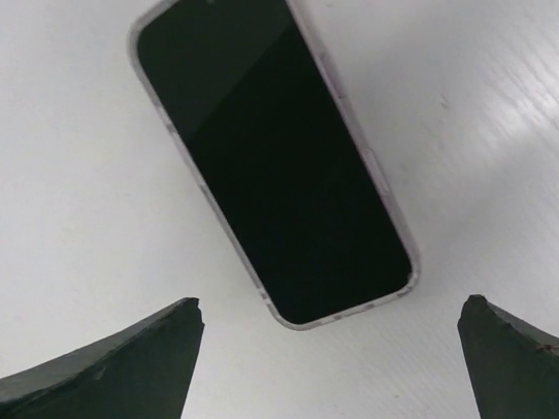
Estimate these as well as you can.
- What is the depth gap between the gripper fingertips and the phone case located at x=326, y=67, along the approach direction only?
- Around 8.9 cm
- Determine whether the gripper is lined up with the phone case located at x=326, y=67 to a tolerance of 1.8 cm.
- No
